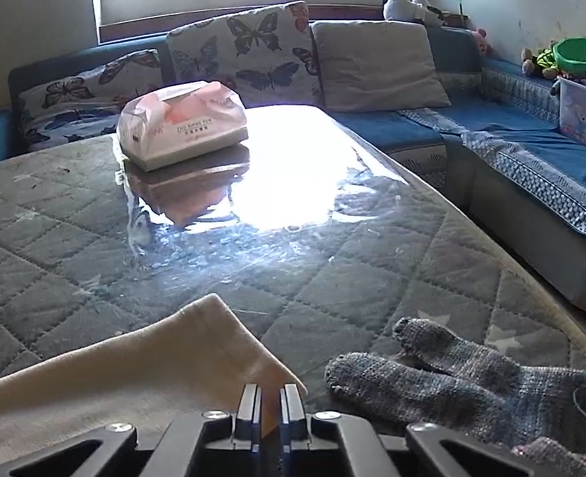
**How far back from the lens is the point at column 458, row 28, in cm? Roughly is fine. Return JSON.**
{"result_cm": 214}

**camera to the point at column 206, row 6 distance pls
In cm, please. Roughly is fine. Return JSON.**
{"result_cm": 227}

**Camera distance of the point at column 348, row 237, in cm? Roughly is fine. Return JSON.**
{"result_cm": 30}

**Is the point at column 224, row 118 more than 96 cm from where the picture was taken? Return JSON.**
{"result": false}

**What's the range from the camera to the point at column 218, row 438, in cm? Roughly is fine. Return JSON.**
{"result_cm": 9}

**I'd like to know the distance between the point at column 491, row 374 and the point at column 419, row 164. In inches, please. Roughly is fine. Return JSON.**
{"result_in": 57}

